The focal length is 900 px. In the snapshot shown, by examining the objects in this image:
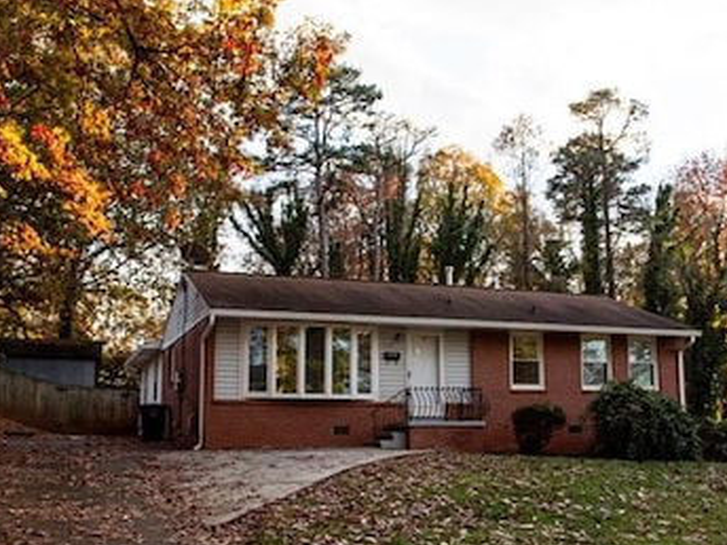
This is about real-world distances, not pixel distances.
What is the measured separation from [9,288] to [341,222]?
1741cm

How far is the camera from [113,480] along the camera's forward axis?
1553cm

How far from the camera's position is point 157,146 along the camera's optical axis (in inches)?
497

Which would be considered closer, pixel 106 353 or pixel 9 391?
pixel 9 391

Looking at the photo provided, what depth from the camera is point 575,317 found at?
24769 mm

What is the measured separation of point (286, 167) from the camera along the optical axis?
41408 millimetres

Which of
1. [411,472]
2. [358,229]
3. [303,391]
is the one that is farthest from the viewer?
[358,229]

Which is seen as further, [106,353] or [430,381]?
[106,353]

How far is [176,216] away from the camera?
13.4 meters

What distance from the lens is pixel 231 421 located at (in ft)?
68.5

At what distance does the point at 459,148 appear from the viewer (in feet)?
153

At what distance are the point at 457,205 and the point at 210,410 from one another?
66.2 ft

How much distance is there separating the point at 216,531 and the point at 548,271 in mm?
34680

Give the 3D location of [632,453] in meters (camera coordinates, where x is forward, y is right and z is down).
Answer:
(19.69, 6.04, 4.05)

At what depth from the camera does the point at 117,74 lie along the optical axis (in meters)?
13.6

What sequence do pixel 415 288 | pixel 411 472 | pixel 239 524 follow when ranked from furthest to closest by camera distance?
pixel 415 288
pixel 411 472
pixel 239 524

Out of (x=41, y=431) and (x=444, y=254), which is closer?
(x=41, y=431)

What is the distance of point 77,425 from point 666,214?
990 inches

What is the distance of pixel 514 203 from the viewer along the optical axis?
154 feet

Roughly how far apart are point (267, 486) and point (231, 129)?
19.0 feet

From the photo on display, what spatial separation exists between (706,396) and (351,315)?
16644 millimetres

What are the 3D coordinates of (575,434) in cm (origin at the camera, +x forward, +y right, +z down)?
(2328, 561, 426)

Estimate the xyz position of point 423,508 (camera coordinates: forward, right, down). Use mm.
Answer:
(12698, 864, 3347)
